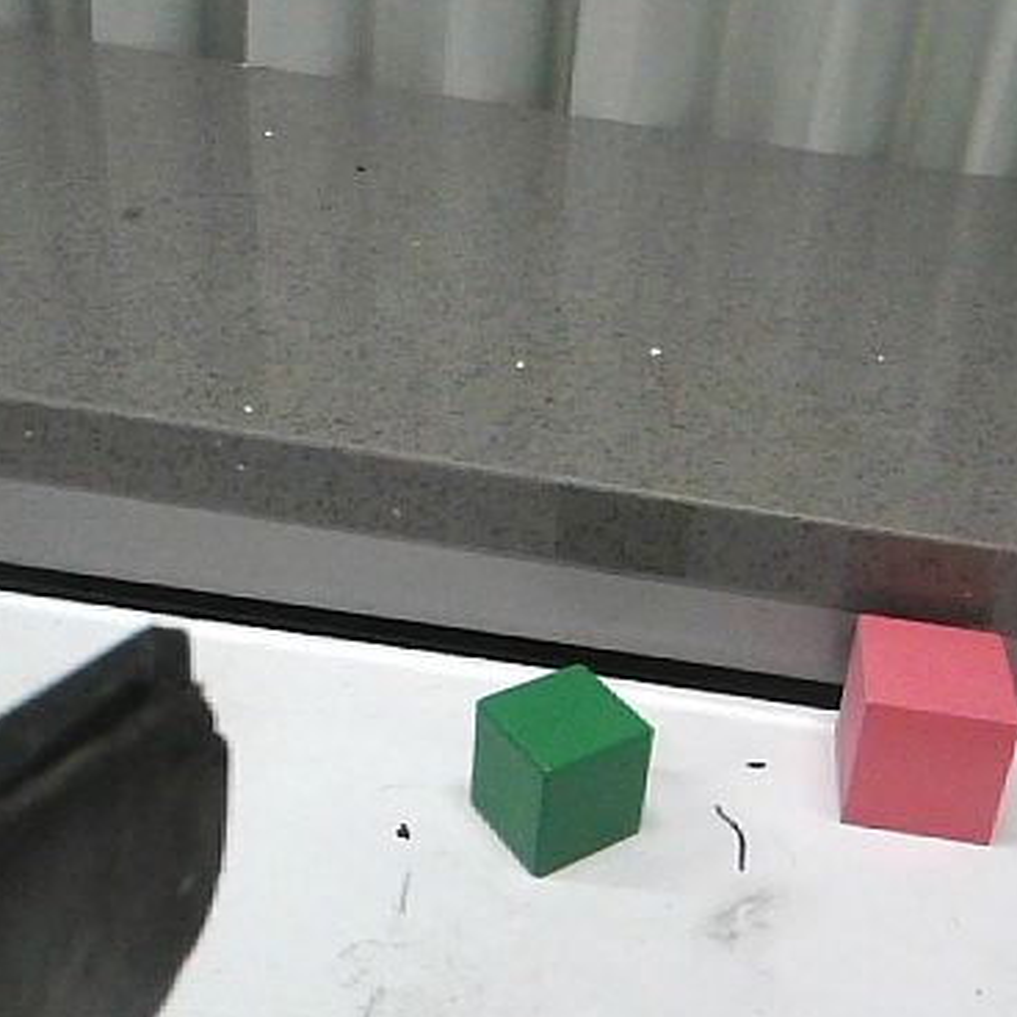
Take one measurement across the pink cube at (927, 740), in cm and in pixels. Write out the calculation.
Actual span ≈ 8.1 cm
Opposite edges: (913, 830), (945, 628)
Apparent span = √((945 − 913)² + (830 − 628)²) = 205 px
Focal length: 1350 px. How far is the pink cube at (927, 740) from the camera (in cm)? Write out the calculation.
Depth = focal length × actual span / apparent span = 1350 × 8.1 / 205 = 53.3 cm
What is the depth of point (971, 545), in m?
0.56
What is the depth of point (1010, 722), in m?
0.51
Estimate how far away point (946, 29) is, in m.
1.12
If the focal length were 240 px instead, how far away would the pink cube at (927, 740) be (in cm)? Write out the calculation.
Depth = focal length × actual span / apparent span = 240 × 8.1 / 205 = 9.5 cm
